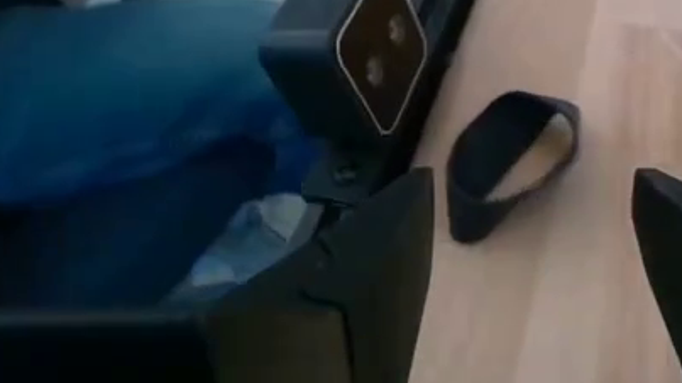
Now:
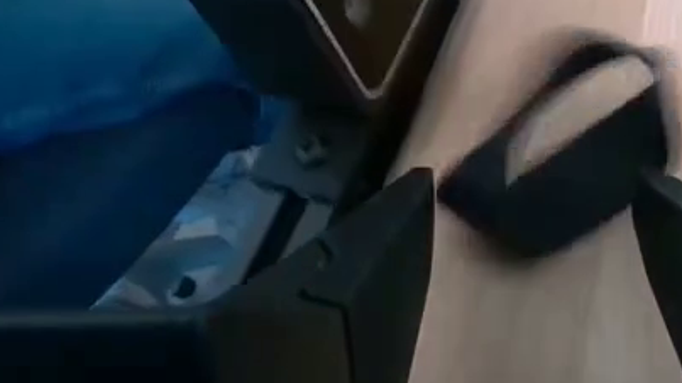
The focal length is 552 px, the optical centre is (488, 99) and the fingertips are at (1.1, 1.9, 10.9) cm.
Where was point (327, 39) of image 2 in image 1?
[358, 97]
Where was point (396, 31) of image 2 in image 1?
[402, 88]
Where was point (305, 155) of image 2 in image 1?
[340, 177]
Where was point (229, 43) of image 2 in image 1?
[291, 103]
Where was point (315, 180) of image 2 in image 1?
[347, 194]
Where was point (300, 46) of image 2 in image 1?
[339, 102]
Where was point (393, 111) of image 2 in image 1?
[398, 143]
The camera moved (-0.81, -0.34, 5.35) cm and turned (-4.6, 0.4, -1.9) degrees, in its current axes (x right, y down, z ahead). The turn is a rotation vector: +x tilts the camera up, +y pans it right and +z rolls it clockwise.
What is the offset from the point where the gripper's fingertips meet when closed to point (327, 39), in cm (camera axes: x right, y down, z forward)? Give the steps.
Match in image 1: (358, 97)
Lens distortion: small
Corrected for the turn = (358, 97) rotated by (4.6, -0.4, 1.9) degrees = (354, 48)
Shift in x = 354 − 327 = 27 px
Pixels from centre = 354 − 488 = -134 px
Depth = (focal length × move right − pixels from centre × move ahead) / shift = (552 × (-0.81) − (-134) × 5.35) / 27 = (-447.12 − (-716.9)) / 27 = 269.78 / 27 = 10.0 cm
Right of the camera = (x − centre x) × depth / focal length = (327 − 488) × 10.0 / 552 = -2.9 cm
Down from the camera = (y − centre y) × depth / focal length = (39 − 99) × 10.0 / 552 = -1.1 cm
Offset = (right, down, depth) − fingertips = (-2.9, -1.1, 10.0) − (1.1, 1.9, 10.9) = (-4.0, -3.0, -0.9) cm
Between the fingers? no
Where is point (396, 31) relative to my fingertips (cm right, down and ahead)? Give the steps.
Match in image 1: (402, 88)
Lens distortion: small
Corrected for the turn = (402, 88) rotated by (4.6, -0.4, 1.9) degrees = (399, 41)
Shift in y = 41 − 31 = 10 px
Pixels from centre = 41 − 99 = -58 px
Depth = (focal length × move down − pixels from centre × move ahead) / shift = (552 × (-0.34) − (-58) × 5.35) / 10 = (-187.68 − (-310.3)) / 10 = 122.62 / 10 = 12.3 cm
Right of the camera = (x − centre x) × depth / focal length = (396 − 488) × 12.3 / 552 = -2.1 cm
Down from the camera = (y − centre y) × depth / focal length = (31 − 99) × 12.3 / 552 = -1.5 cm
Offset = (right, down, depth) − fingertips = (-2.1, -1.5, 12.3) − (1.1, 1.9, 10.9) = (-3.2, -3.4, 1.4) cm
Between the fingers? no
